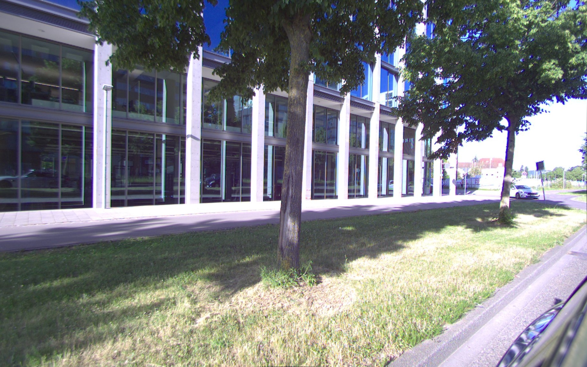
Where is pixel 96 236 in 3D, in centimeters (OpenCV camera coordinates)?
(-451, 127, 708)

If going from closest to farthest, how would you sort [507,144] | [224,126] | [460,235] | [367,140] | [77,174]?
[460,235] < [507,144] < [77,174] < [224,126] < [367,140]

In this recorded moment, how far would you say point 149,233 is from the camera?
7.64 metres

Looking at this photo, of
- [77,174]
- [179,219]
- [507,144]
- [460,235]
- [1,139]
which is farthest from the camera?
[77,174]

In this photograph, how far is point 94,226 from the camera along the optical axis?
27.4 feet

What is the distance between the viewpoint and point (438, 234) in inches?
314

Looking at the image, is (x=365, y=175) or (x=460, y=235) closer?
(x=460, y=235)

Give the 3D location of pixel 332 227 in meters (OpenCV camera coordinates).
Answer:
(1.24, 1.30, 8.71)

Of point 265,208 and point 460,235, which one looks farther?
point 265,208

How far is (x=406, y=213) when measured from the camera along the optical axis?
13.2 meters

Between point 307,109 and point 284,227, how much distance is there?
5073mm

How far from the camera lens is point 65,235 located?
23.5 ft

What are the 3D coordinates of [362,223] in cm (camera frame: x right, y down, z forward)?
(232, 132, 961)

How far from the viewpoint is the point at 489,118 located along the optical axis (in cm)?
1175

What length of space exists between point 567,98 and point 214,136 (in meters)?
15.8

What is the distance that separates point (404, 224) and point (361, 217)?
1848mm

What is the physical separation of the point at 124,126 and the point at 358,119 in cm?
2010

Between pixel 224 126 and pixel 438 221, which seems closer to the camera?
pixel 438 221

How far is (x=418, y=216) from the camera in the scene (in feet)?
38.6

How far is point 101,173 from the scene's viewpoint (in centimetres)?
1191

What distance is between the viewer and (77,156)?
1304 centimetres

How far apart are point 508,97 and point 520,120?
7.29 ft

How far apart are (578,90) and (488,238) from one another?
824 centimetres
